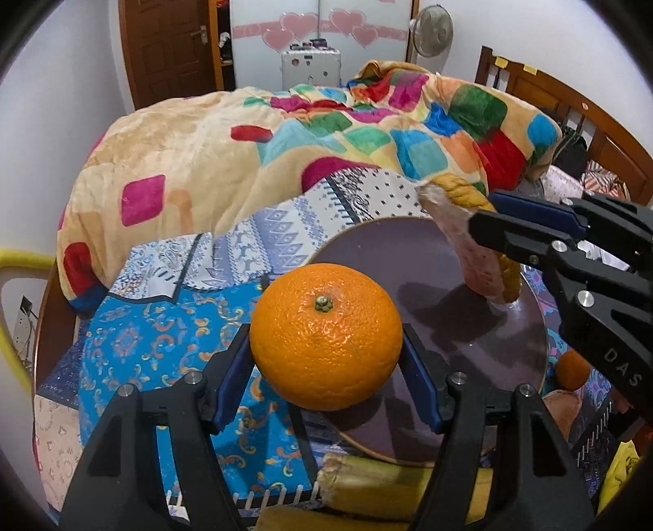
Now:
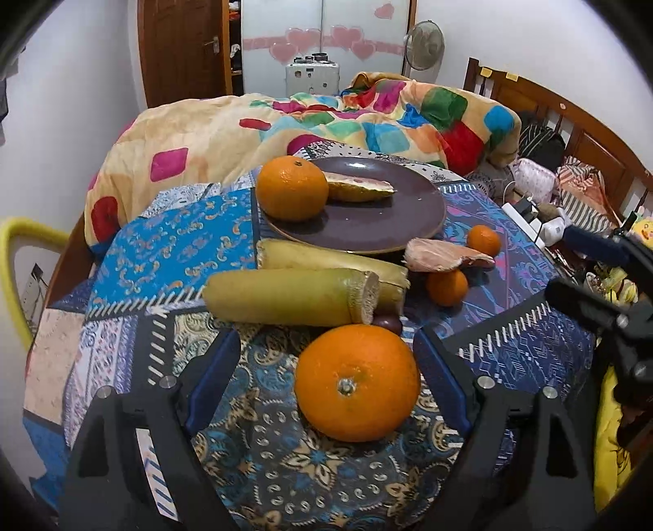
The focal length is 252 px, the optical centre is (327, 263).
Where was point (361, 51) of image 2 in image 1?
[362, 36]
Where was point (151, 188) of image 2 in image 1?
[124, 236]
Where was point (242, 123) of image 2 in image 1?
[234, 133]
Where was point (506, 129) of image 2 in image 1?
[548, 143]
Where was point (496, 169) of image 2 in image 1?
[529, 183]
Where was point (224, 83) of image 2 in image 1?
[214, 75]
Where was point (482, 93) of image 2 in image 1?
[497, 85]
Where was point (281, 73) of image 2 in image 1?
[276, 61]
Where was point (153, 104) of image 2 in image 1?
[139, 101]
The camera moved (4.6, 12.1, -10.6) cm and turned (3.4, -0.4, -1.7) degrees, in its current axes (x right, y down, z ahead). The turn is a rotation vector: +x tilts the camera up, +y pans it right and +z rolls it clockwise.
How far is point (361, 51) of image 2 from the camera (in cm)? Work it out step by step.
In image 1: (362, 36)
Lens distortion: too large to triangulate
Depth by eye ≈ 147.9 cm
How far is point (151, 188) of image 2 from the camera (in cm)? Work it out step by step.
In image 1: (124, 236)
Lens distortion: too large to triangulate
Depth by eye ≈ 41.7 cm
